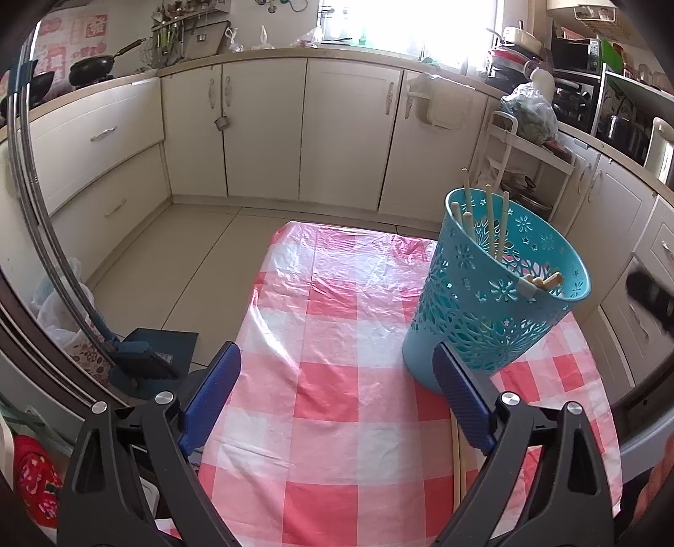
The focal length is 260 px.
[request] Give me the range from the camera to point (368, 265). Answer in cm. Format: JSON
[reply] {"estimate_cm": 33.8}
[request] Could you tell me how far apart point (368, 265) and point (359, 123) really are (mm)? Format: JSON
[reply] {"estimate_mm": 813}
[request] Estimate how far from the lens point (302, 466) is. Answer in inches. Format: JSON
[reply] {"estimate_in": 6.2}
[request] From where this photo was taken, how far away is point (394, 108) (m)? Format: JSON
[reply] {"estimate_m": 0.840}
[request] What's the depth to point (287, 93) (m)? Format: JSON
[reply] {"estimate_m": 0.831}
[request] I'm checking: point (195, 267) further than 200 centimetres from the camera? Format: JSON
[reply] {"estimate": false}
